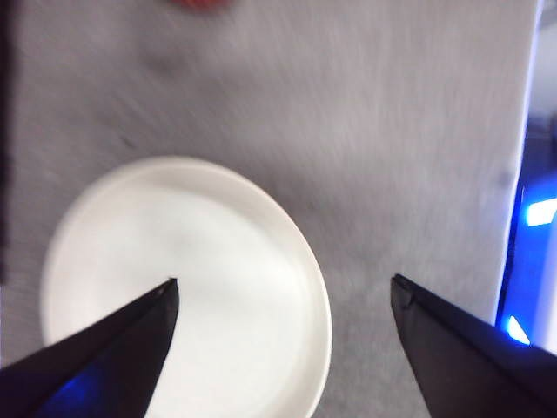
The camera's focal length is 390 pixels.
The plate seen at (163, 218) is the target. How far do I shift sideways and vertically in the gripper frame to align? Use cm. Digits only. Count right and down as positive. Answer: (-8.4, 2.9)
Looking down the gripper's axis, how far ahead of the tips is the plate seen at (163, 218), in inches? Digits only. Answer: 5.4
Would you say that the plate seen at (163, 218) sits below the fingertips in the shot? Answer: no
